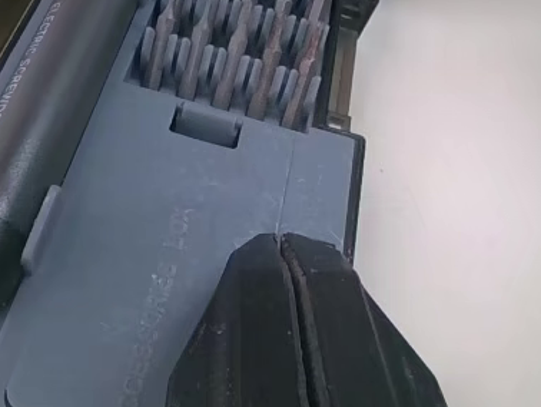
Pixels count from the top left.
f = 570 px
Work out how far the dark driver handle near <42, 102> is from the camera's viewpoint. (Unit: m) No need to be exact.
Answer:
0.10
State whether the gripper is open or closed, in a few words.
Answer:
It is closed.
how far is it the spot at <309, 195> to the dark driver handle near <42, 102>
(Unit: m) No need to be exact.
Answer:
0.05
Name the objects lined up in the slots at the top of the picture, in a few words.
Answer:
Screwdriver bits
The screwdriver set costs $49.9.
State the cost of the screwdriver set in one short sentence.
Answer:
The screwdriver set costs $49.9.
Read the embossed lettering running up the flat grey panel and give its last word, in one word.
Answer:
Box
